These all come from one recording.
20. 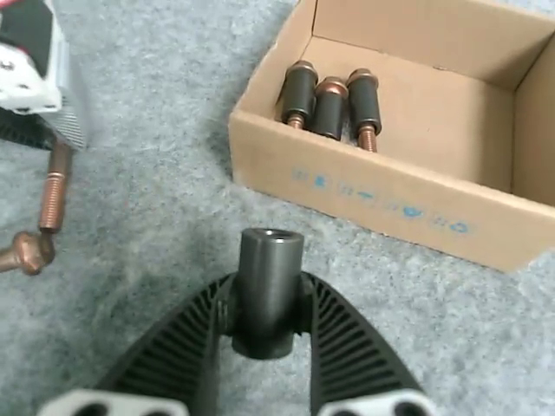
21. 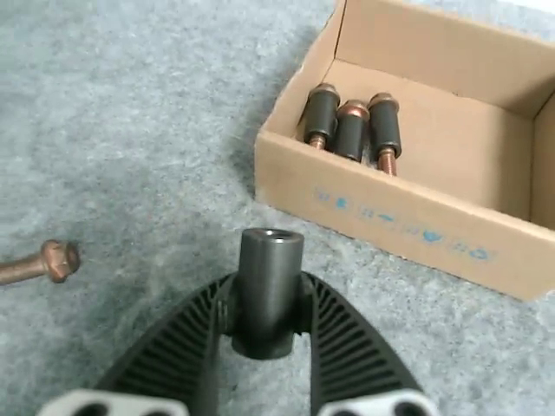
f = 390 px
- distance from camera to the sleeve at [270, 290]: 115 mm.
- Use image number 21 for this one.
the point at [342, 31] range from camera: 276 mm.
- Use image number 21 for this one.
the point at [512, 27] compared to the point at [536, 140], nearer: The point at [536, 140].
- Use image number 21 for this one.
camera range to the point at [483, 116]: 271 mm.
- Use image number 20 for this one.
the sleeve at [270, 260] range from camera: 114 mm.
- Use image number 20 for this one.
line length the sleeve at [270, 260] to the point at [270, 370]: 71 mm.
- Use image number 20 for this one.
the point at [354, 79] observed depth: 241 mm.
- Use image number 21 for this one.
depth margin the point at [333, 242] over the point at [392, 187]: 39 mm.
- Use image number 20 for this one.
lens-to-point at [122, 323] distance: 167 mm.
